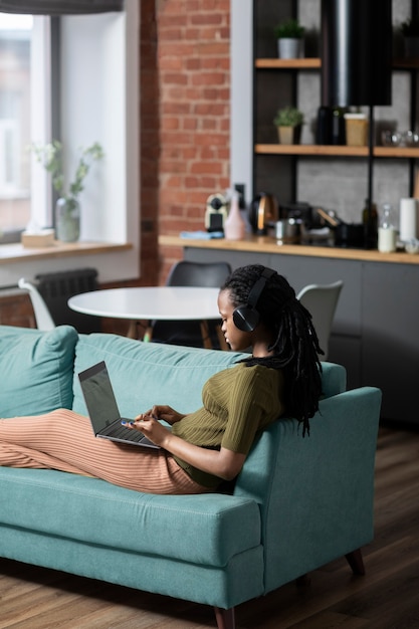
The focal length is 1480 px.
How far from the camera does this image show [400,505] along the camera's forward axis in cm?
587

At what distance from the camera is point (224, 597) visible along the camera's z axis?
13.5ft

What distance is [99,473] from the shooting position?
15.0 feet

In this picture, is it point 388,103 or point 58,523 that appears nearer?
point 58,523

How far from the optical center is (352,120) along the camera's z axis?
27.0 ft

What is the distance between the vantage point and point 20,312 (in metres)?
8.55

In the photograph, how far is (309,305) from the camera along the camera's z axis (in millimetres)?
6681

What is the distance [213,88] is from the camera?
29.5 feet

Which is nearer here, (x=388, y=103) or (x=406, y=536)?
(x=406, y=536)

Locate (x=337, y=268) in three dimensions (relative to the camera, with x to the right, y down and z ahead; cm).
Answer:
(66, -24, 764)

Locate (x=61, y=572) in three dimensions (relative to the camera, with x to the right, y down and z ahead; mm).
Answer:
(-494, 863, 4952)

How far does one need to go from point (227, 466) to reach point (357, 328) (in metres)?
3.54

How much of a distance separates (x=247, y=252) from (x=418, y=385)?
129 centimetres

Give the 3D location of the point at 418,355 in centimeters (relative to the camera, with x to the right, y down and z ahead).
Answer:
(104, 20, 736)

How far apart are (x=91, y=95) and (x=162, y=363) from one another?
4498 mm

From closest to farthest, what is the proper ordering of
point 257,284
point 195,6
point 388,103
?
1. point 257,284
2. point 388,103
3. point 195,6

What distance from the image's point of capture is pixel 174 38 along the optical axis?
9.09 m

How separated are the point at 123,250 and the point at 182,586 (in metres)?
5.12

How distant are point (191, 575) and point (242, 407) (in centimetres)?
52

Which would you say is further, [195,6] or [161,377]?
[195,6]

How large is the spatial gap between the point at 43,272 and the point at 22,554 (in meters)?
4.05

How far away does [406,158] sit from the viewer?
8.35 m

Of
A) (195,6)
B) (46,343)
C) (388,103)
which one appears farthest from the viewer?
(195,6)
